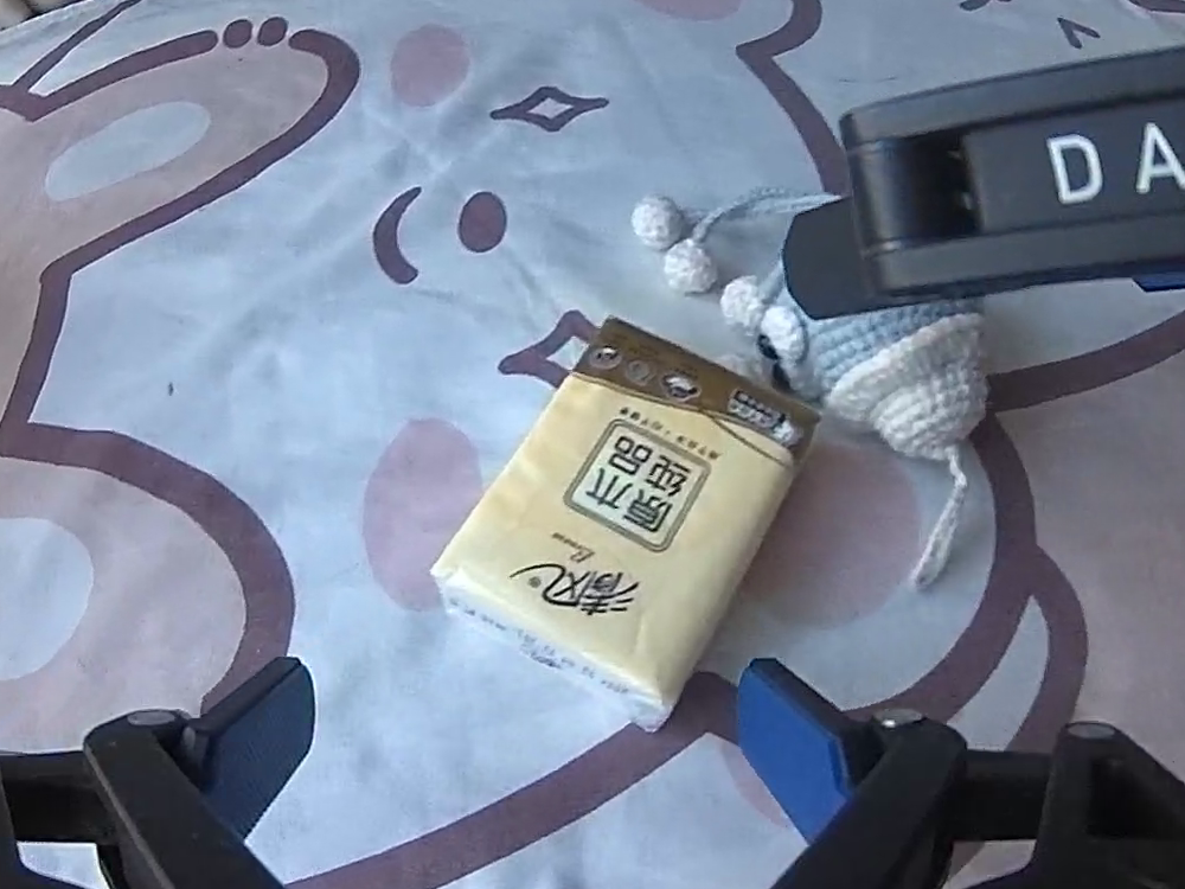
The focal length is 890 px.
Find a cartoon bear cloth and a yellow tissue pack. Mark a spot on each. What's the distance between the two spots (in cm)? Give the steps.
Cartoon bear cloth: pixel (210, 281), depth: about 24.7 cm
Yellow tissue pack: pixel (604, 554), depth: about 17.2 cm
Gap in the image plane: about 13.1 cm
Depth gap = 24.7 - 17.2 = 7.5 cm
Distance = sqrt(gap in the image plane^2 + depth gap^2) = sqrt(13.1^2 + 7.5^2) = 15.1 cm
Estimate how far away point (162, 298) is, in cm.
24.6
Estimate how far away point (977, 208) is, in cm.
6.8
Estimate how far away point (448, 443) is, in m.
0.216
